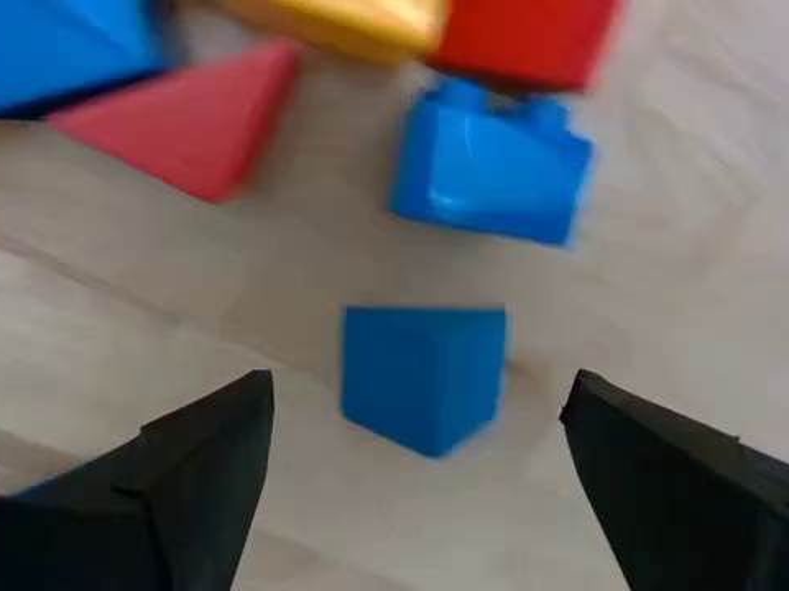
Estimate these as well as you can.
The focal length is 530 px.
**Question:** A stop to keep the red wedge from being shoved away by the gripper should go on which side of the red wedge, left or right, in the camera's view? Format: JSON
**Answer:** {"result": "left"}

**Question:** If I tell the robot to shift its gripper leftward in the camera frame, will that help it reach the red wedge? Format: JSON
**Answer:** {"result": "yes"}

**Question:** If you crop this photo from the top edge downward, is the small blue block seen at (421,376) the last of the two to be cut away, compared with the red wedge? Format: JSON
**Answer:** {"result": "yes"}

